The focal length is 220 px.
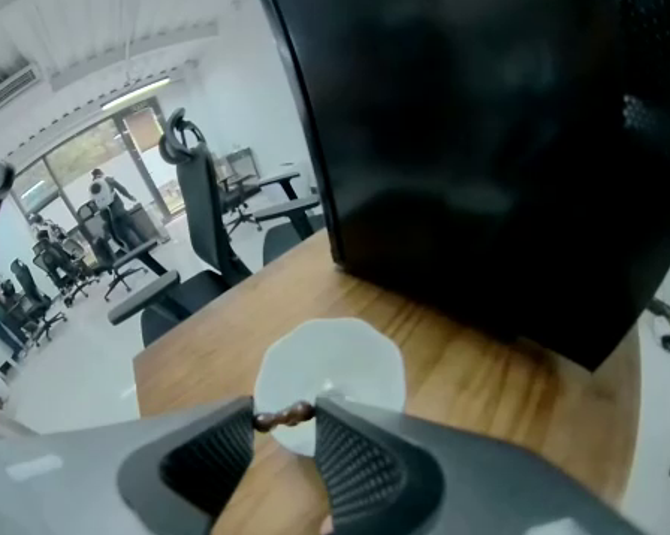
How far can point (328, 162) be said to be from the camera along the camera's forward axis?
272 mm

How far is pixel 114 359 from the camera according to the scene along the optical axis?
125.2 cm

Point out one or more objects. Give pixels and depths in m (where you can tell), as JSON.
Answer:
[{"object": "spoon", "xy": [281, 416]}, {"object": "cup", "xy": [341, 359], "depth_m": 0.183}]

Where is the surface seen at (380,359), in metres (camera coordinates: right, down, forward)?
(0.035, 0.066, 0.160)

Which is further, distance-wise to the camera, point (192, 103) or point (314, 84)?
point (192, 103)

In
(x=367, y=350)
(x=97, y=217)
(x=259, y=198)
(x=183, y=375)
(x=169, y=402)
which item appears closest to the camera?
(x=367, y=350)

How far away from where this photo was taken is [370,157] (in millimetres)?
232

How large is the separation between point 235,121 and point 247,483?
4.40m

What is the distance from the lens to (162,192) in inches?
142.35

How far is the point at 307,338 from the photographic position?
7.13 inches

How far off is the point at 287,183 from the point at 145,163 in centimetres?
421.3

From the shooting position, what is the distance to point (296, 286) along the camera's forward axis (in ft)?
1.22

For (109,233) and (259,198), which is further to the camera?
(259,198)

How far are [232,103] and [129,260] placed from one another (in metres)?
3.54

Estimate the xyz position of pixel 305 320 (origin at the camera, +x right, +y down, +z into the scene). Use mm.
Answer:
(-39, 74, 307)

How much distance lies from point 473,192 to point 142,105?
5.55 metres

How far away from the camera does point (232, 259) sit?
2.583 feet

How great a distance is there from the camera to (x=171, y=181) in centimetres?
369.9
